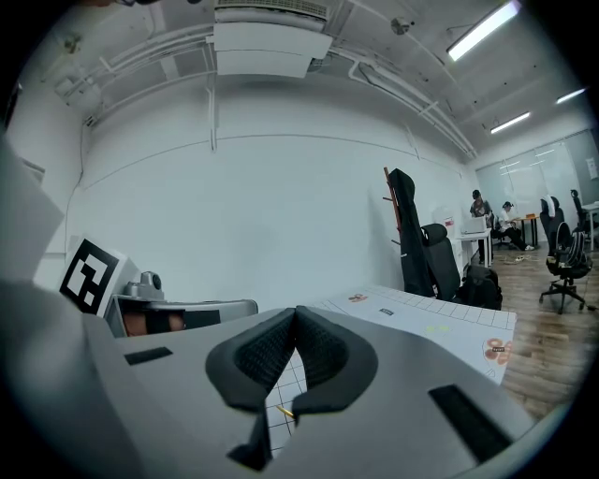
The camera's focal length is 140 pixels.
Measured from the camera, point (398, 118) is 1650 mm away.
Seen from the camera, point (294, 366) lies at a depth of 420 mm.
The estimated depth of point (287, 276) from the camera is 957 mm.
